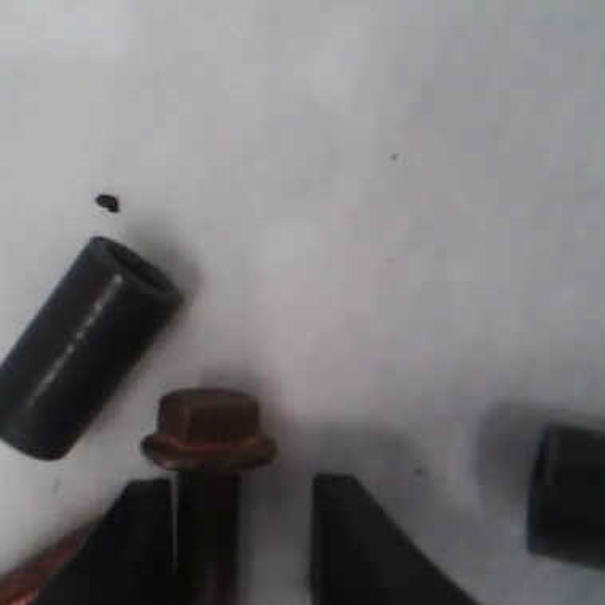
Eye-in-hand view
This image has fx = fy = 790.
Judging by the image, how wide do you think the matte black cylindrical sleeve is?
Close to 1.6 cm.
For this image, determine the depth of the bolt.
About 11.4 cm from the camera.
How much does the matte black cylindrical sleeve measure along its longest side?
Approximately 3.5 cm.
